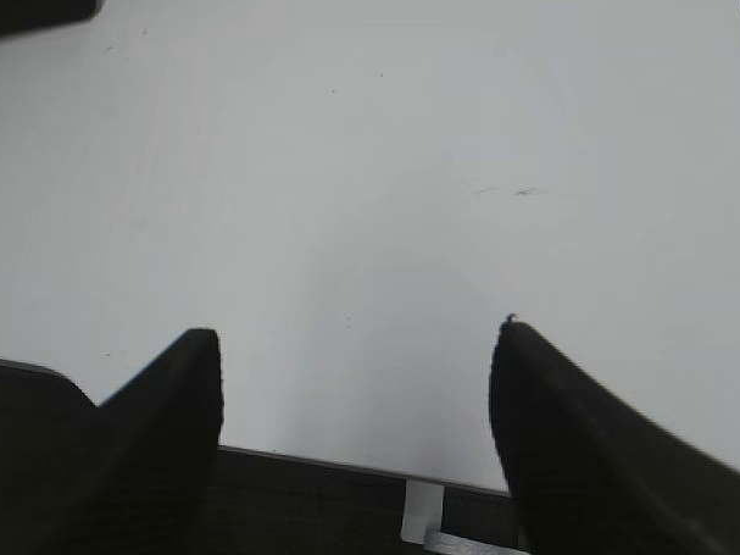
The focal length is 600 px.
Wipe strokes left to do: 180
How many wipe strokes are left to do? There are 180 wipe strokes left to do.
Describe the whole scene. A plain, pale surface with a few small dark marks and scuffs fills most of the view, and nothing is resting on the part between the gripper's fingers. Two dark, blurry fingers reach in from the bottom, and other dark shapes show at the left side. Past the surface's lower edge there is a dark area with a light grey piece in it.
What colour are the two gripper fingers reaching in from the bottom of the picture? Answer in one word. Black
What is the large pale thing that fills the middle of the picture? A flat, smooth surface, like a tabletop
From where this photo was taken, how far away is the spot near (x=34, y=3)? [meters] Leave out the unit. 0.379
